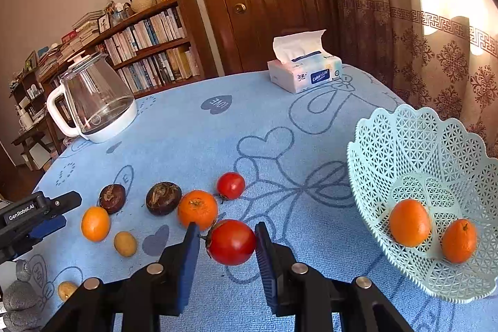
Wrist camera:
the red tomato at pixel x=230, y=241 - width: 26 millimeters.
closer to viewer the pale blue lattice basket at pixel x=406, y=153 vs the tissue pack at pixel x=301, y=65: The pale blue lattice basket.
